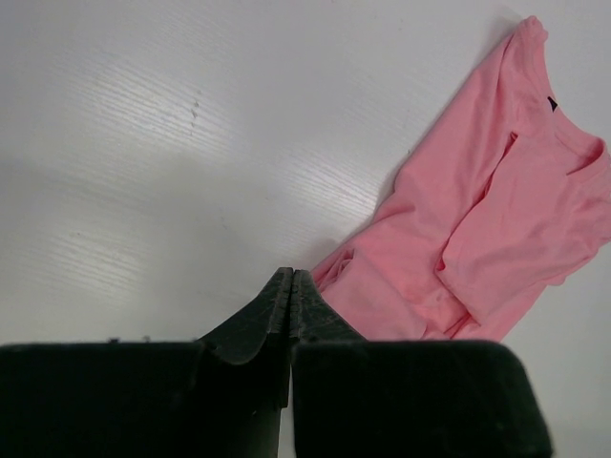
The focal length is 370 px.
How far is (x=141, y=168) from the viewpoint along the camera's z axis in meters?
0.26

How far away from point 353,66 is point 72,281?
0.27m

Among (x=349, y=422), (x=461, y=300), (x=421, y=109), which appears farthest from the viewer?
(x=461, y=300)

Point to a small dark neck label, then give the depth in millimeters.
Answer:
[553, 103], 358 millimeters

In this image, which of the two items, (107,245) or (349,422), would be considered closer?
(349,422)

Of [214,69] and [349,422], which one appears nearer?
[349,422]

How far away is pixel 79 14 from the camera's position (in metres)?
0.23

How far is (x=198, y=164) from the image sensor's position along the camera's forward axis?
273mm

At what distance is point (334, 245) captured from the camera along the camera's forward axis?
1.052ft

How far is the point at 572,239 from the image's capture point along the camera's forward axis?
0.39 metres

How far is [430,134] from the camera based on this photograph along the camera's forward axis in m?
0.33

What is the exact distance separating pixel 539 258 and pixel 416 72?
8.90 inches

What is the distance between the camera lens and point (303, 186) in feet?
0.99

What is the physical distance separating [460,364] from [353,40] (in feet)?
1.00

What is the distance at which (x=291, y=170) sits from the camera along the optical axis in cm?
29.6

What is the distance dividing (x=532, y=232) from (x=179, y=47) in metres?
0.36

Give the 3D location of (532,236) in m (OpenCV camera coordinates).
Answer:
(0.227, 0.002, 0.375)

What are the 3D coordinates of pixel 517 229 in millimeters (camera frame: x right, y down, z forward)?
(209, -5, 370)
